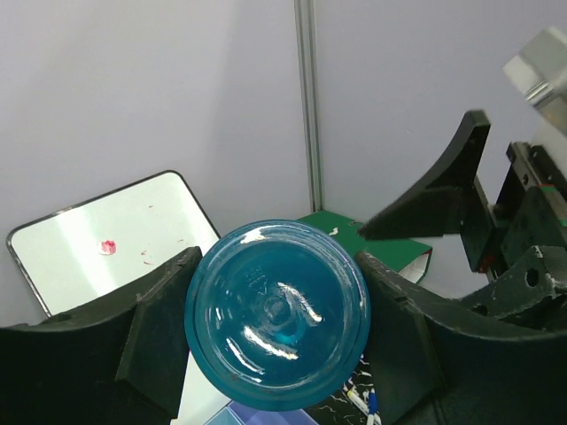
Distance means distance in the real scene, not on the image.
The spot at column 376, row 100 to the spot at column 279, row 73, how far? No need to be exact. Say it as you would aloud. Nine inches.
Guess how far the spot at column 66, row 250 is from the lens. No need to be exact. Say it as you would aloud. Twenty-one inches.
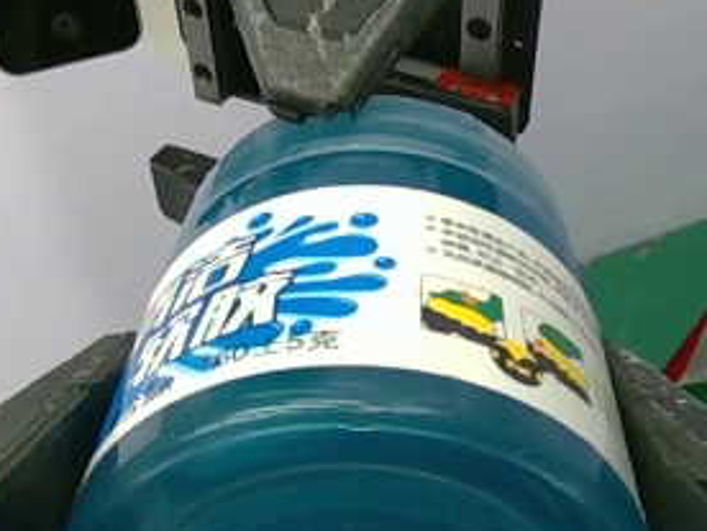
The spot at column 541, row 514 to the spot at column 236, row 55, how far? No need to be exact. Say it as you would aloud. Eight inches.
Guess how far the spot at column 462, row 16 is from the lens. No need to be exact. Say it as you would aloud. Nine inches.
